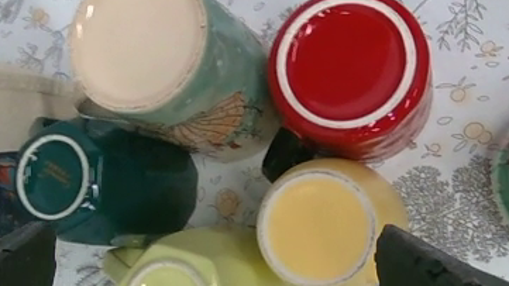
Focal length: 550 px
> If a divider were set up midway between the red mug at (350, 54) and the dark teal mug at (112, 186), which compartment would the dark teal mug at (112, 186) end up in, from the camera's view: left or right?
left
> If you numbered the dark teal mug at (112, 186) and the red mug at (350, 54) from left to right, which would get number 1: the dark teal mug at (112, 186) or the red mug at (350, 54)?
the dark teal mug
